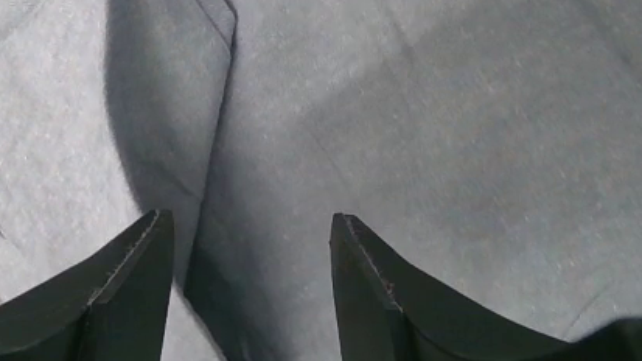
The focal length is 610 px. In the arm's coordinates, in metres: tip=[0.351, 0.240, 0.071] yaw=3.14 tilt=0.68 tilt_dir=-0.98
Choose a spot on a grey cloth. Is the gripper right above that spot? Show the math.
Grey cloth: pixel (459, 13)
Going straight down, the gripper lands at: (319, 160)
Error right in the picture ≈ 0.038 m
Error up in the picture ≈ 0.048 m
Picture right, in the arm's axes = (cos(yaw), sin(yaw)) = (cos(3.14), sin(3.14)) = (-1.000, 0.002)
Picture up, in the arm's axes = (-sin(yaw), cos(yaw)) = (-0.002, -1.000)
Move = error right * picture right + error up * picture up = 0.038 * (-1.000, 0.002) + 0.048 * (-0.002, -1.000) = (-0.038, -0.048) m
Target = tip + move = (0.351, 0.240) + (-0.038, -0.048) = (0.313, 0.192) m
Length of the move = sqrt((-0.038)^2 + (-0.048)^2) = 0.061 m
Lined up (within 0.02 m)? 0.061 >= 0.02, so no
